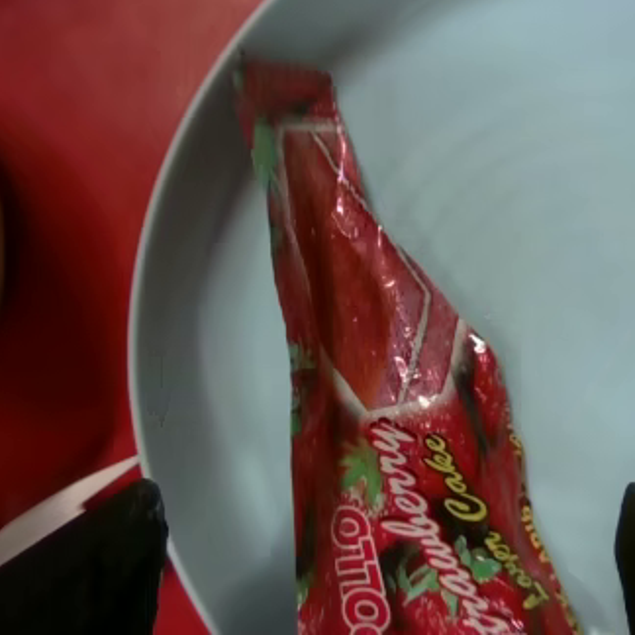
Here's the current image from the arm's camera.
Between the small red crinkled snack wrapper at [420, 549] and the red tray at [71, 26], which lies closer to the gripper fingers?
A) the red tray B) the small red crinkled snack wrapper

B

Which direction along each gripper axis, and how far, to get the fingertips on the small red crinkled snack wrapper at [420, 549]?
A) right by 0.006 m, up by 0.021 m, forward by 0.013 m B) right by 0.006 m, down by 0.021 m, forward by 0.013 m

B

